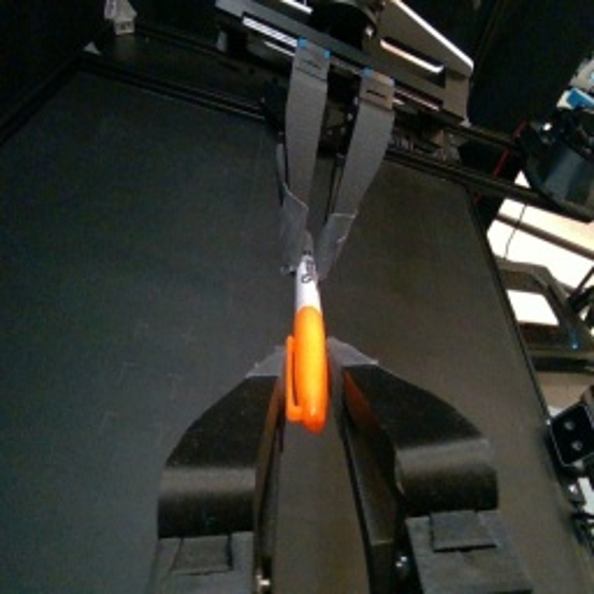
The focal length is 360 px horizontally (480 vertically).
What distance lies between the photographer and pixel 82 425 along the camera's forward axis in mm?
317

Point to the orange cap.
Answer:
(305, 400)

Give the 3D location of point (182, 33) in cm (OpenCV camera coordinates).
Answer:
(-24.0, -42.1, 75.5)

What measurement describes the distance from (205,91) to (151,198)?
241 millimetres

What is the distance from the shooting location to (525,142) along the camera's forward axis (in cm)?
79.7

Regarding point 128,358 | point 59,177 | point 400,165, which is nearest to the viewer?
point 128,358

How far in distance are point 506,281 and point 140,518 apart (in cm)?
85.1

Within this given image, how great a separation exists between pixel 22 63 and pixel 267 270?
0.42 m

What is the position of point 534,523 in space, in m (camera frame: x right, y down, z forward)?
(0.240, 0.167, 0.361)

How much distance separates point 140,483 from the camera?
0.994ft

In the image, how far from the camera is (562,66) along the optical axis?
75.5 cm

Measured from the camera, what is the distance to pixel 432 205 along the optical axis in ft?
2.08

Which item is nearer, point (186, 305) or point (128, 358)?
point (128, 358)

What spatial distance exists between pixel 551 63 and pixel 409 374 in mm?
679

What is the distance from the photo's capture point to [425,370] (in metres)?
0.43

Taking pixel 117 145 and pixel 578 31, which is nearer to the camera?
pixel 117 145

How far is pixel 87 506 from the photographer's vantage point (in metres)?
0.29

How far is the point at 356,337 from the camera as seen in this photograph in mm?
438
